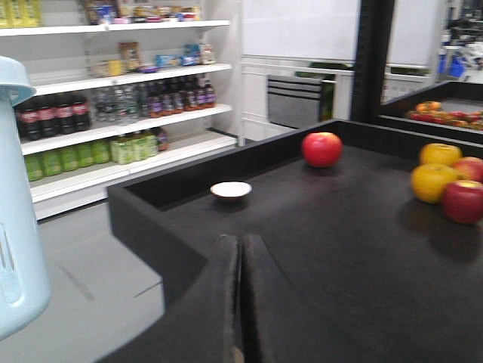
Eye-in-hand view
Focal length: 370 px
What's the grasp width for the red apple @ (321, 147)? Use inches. Around 3.9 in.
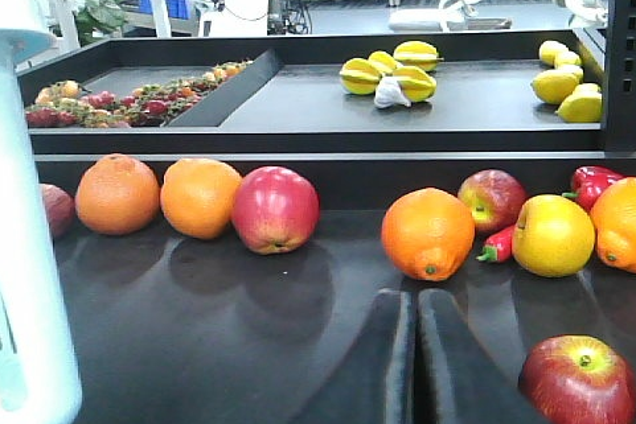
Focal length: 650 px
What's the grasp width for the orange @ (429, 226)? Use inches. Around 3.6 in.
